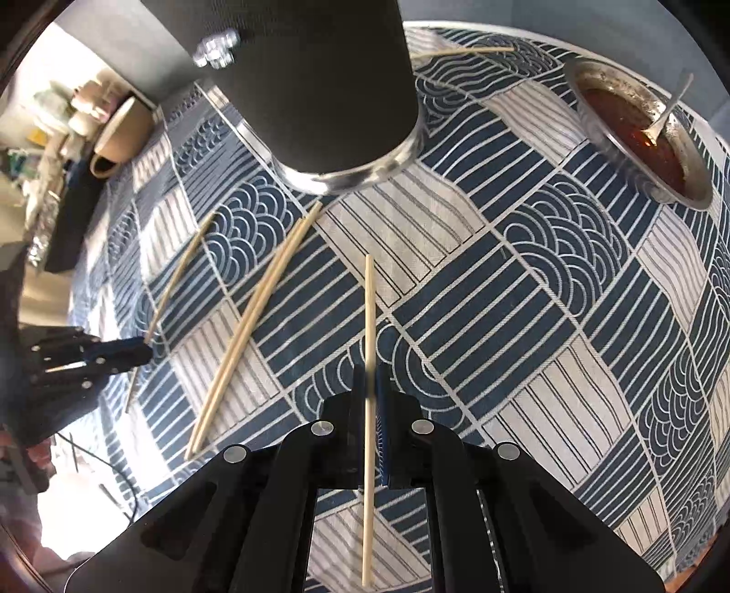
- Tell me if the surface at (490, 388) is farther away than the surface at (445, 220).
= no
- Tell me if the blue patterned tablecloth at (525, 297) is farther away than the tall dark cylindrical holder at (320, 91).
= yes
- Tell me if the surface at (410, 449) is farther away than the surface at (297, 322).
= no
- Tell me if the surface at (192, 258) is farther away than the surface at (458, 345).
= yes
